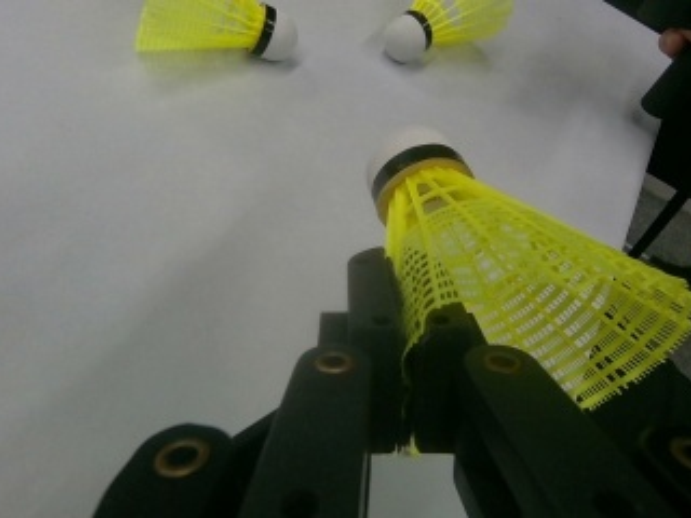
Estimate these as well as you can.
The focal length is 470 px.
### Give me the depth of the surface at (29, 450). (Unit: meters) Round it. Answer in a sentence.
The range from the camera to the surface at (29, 450) is 0.14m.

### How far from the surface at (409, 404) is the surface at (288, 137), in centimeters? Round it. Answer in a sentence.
In the real scene, the surface at (288, 137) and the surface at (409, 404) are separated by 19cm, point to point.

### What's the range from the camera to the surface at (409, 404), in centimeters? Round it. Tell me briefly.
The surface at (409, 404) appears at a camera distance of 8cm.

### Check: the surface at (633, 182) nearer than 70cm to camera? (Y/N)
Y

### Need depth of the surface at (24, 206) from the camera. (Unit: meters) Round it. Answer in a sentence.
From the viewpoint of this photo, the surface at (24, 206) is 0.18m away.

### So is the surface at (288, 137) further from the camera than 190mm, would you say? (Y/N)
Y

